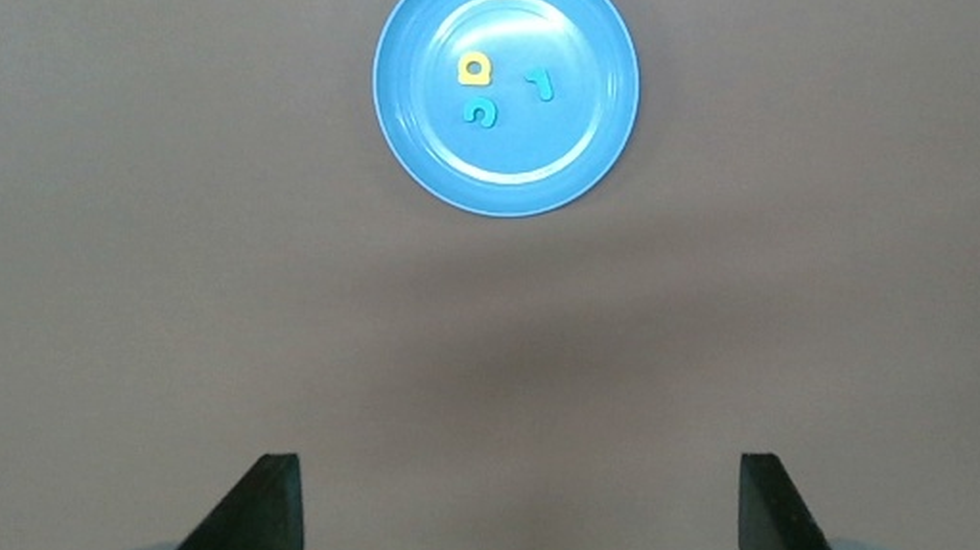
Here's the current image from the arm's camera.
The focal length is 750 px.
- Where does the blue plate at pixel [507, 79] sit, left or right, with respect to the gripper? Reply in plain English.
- The lateral correction needed for the blue plate at pixel [507, 79] is to the left.
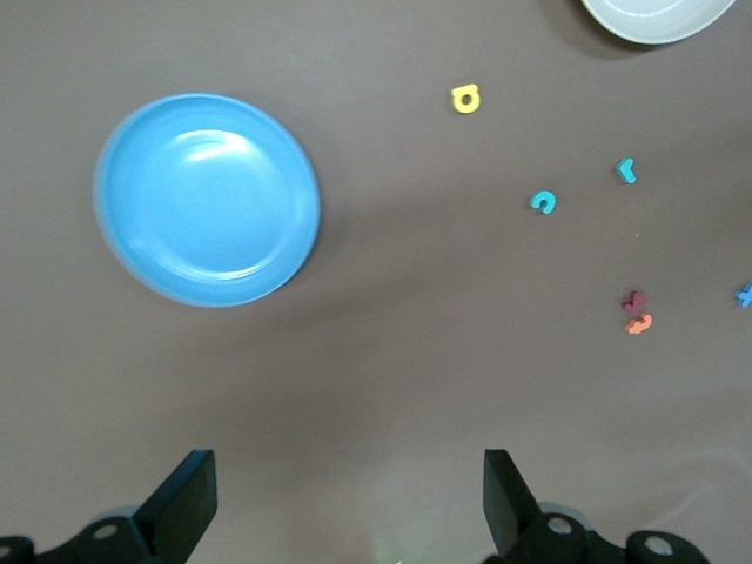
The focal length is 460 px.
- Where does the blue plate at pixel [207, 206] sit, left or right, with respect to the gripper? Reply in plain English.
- The lateral correction needed for the blue plate at pixel [207, 206] is to the left.
